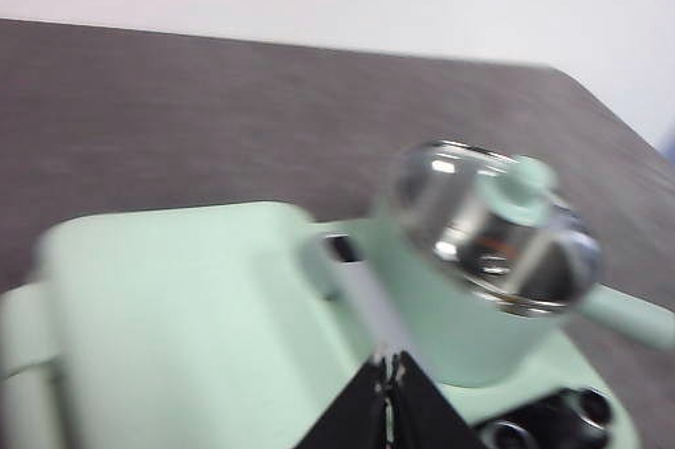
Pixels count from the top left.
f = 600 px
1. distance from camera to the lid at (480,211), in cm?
38.1 cm
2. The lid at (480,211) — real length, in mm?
151 mm
